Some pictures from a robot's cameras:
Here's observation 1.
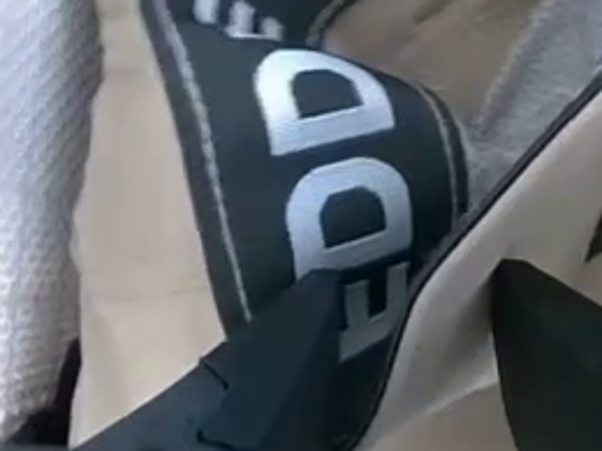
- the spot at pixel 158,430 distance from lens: 6.2 cm
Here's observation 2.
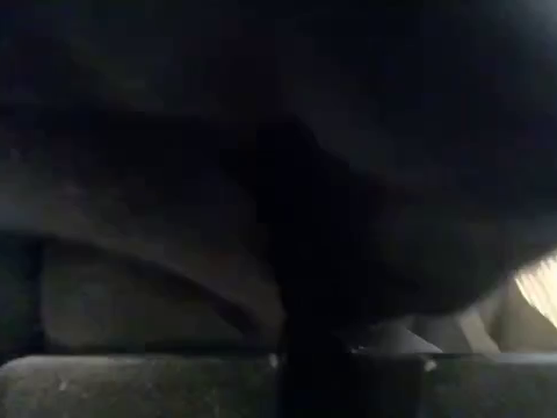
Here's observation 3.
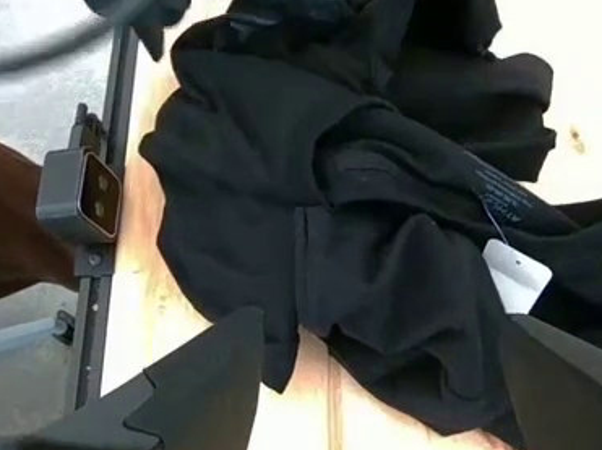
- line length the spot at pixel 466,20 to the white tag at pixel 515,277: 16.8 cm
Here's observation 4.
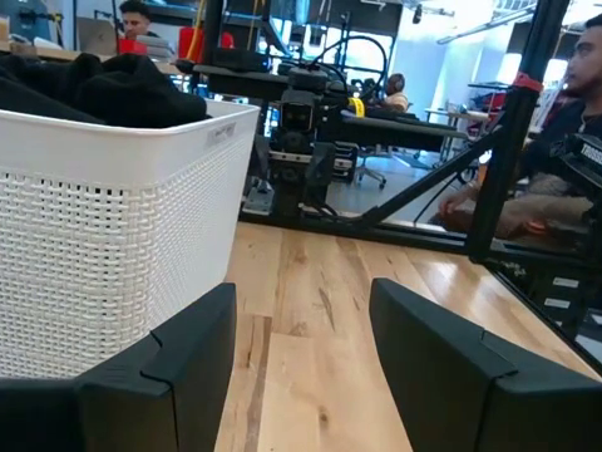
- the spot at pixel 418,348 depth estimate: 8.3 cm
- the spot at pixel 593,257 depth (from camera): 80.6 cm
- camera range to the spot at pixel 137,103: 30.4 cm
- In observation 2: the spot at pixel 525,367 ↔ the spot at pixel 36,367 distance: 4.5 cm
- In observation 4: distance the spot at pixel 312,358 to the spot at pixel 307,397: 5.2 cm
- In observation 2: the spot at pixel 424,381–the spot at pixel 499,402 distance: 0.7 cm
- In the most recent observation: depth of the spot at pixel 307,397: 34.1 cm
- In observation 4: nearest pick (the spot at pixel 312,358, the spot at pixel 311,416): the spot at pixel 311,416
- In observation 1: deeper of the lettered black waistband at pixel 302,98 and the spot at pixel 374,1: the spot at pixel 374,1
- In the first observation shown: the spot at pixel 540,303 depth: 8.9 cm
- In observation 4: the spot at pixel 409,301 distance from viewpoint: 9.0 cm
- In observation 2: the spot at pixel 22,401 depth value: 3.4 cm
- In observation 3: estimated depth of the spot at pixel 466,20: 32.9 cm
